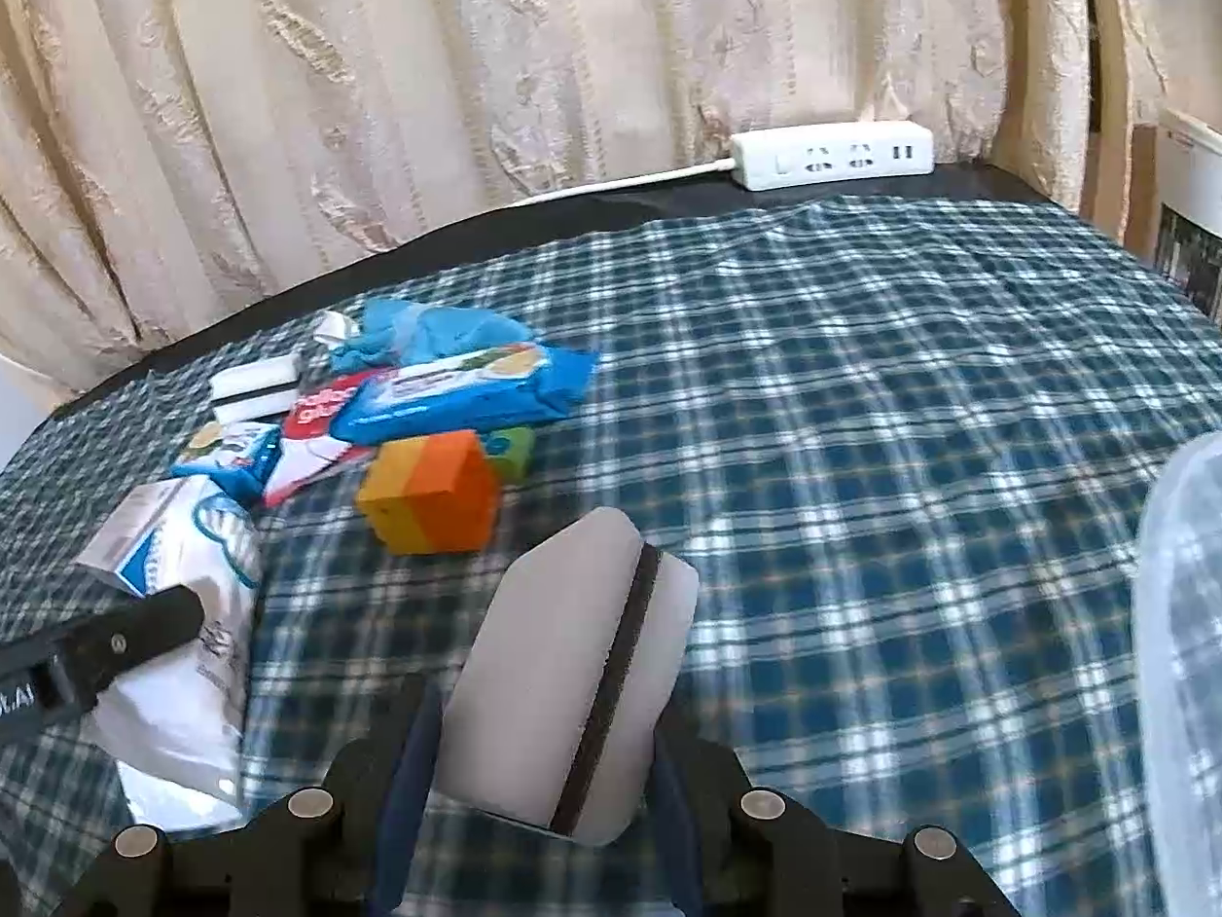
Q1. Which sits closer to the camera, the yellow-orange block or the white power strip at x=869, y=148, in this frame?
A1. The yellow-orange block

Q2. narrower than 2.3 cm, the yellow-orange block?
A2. Nope

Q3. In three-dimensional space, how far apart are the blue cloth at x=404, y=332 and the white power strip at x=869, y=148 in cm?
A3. Approximately 41 cm

